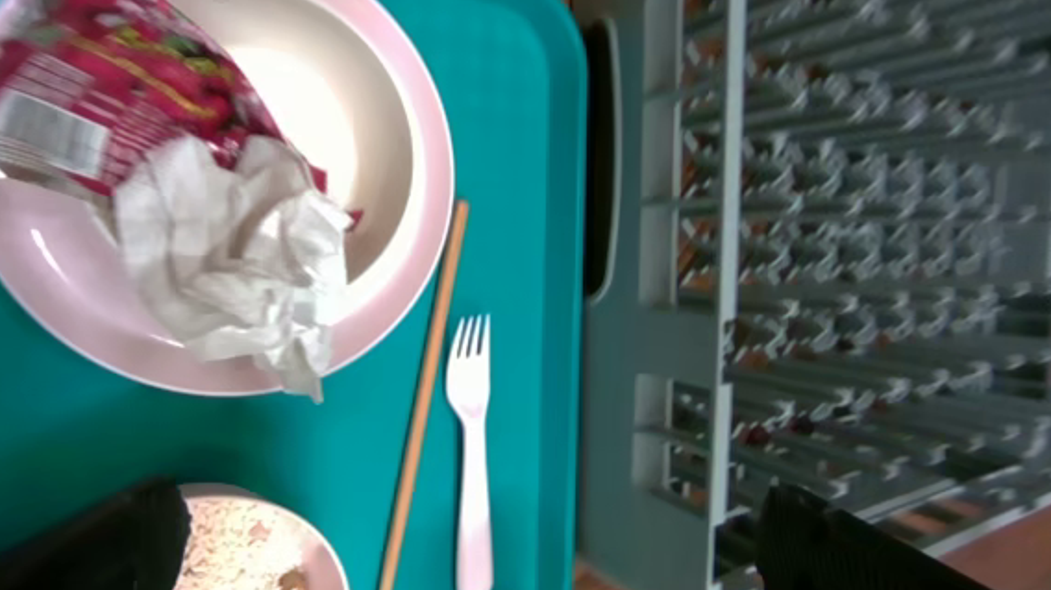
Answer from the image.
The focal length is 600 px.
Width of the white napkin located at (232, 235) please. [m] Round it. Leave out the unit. 0.07
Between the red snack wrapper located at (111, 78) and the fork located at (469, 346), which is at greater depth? fork
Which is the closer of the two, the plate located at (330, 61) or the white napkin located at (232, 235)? white napkin
